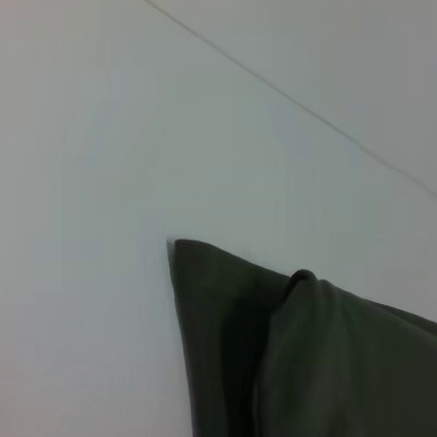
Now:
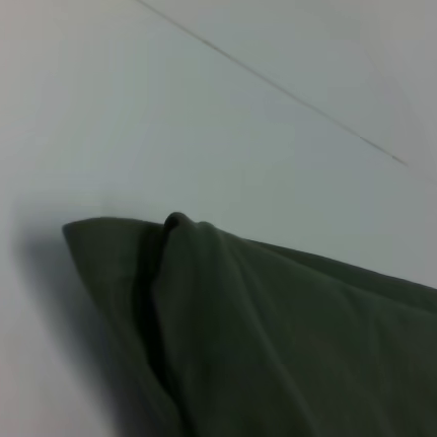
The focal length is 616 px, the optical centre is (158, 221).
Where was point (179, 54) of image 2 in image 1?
[296, 127]
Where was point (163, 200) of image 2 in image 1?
[287, 257]
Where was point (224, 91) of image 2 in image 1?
[333, 161]
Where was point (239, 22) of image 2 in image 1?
[343, 97]
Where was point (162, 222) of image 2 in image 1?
[287, 277]
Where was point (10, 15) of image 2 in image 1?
[167, 95]
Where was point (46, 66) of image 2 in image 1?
[194, 138]
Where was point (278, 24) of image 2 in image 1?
[376, 99]
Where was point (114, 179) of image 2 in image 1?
[248, 238]
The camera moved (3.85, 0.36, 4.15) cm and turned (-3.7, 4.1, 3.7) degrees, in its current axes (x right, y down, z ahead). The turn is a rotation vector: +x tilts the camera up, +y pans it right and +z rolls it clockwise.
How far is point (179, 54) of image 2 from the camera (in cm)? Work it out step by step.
In image 1: (296, 127)
Lens distortion: small
Corrected for the turn = (296, 127) rotated by (3.7, -4.1, -3.7) degrees = (244, 80)
Disparity in x = 244 - 179 = 65 px
Pixels from centre = 244 - 158 = 86 px
Depth = (focal length · move right - pixels from centre · move ahead) / disparity = (616 · 3.85 - 86 · 4.15) / 65 = (2371.6 - 356.9) / 65 = 2014.7 / 65 = 31.0 cm
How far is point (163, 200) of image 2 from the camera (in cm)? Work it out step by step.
In image 1: (287, 257)
Lens distortion: small
Corrected for the turn = (287, 257) rotated by (3.7, -4.1, -3.7) degrees = (242, 210)
Disparity in x = 242 - 163 = 79 px
Pixels from centre = 242 - 158 = 84 px
Depth = (focal length · move right - pixels from centre · move ahead) / disparity = (616 · 3.85 - 84 · 4.15) / 79 = (2371.6 - 348.6) / 79 = 2023 / 79 = 25.6 cm
